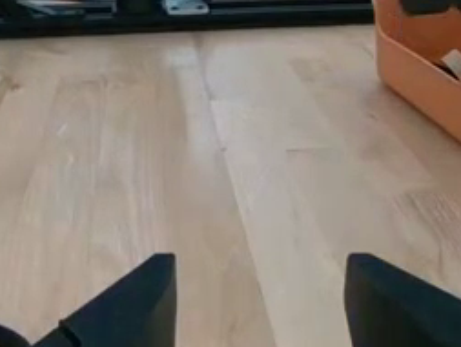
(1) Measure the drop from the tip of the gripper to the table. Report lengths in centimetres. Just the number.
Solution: 14.0
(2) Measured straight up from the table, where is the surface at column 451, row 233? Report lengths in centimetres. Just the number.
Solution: 0.0
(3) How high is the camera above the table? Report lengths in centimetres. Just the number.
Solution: 21.2
